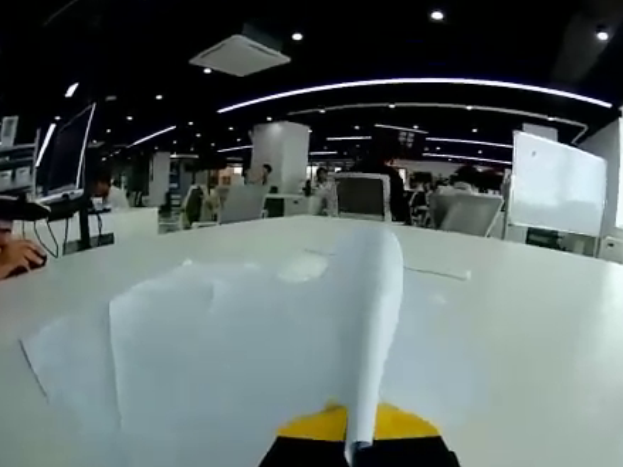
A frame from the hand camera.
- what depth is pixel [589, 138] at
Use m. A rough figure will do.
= 3.5
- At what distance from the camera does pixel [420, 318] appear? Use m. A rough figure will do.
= 0.3
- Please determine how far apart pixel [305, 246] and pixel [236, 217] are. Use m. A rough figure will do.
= 2.2
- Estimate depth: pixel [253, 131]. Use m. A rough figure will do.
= 5.4
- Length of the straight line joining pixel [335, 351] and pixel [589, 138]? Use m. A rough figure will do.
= 6.3
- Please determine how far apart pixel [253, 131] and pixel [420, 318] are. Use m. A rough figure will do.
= 5.6
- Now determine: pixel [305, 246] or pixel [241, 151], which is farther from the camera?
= pixel [241, 151]
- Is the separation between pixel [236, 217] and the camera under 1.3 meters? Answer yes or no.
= no
